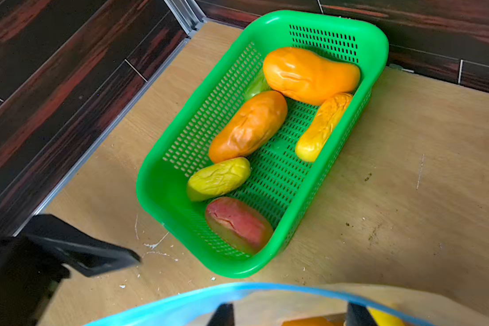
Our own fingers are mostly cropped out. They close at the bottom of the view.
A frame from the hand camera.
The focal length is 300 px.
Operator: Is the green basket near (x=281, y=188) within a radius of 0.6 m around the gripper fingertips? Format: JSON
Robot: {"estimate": true}
